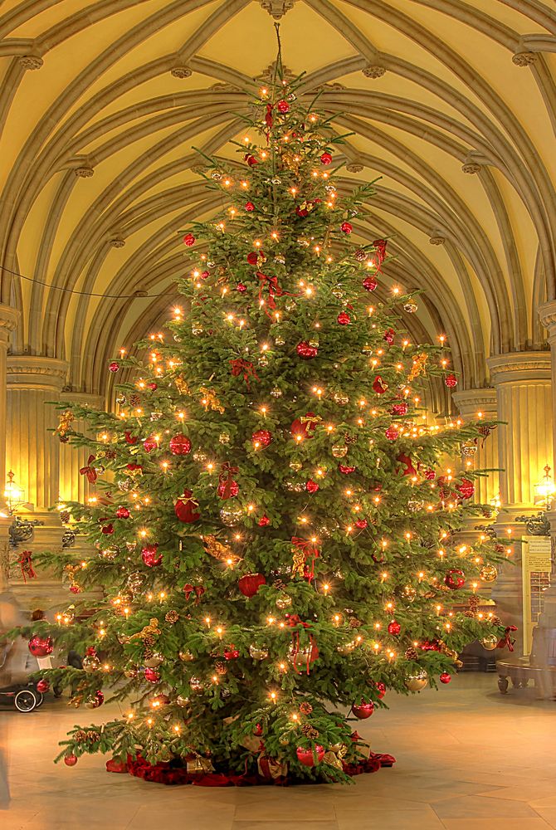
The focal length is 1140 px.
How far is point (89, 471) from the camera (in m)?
7.52
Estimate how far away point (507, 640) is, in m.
7.66
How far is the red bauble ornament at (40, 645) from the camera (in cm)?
705.9
